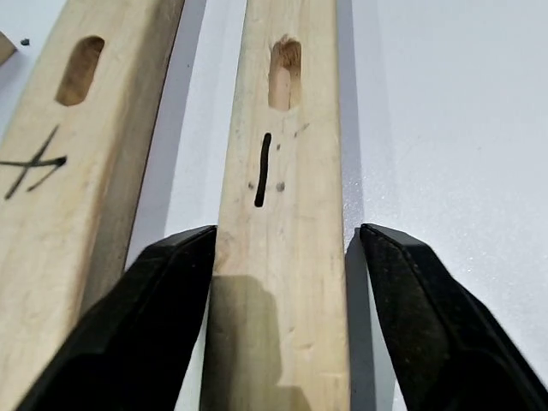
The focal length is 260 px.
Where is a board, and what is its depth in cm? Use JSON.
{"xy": [276, 342], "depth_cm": 7.5}
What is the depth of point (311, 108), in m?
0.100
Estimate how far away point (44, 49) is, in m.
0.119
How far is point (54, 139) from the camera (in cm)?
9.9
